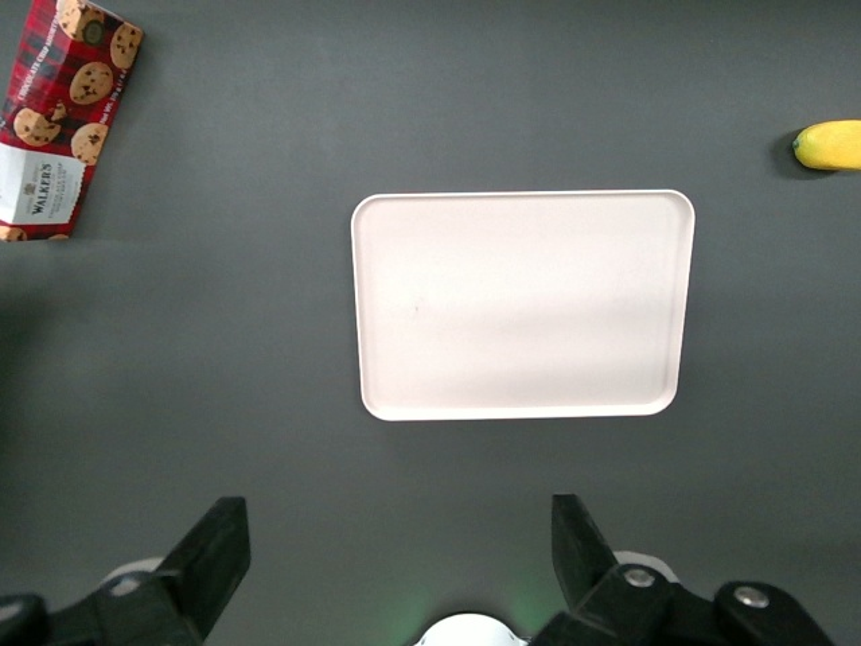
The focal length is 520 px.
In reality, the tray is 26 centimeters wide.
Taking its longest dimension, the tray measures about 37 centimeters.
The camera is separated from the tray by 58 centimeters.
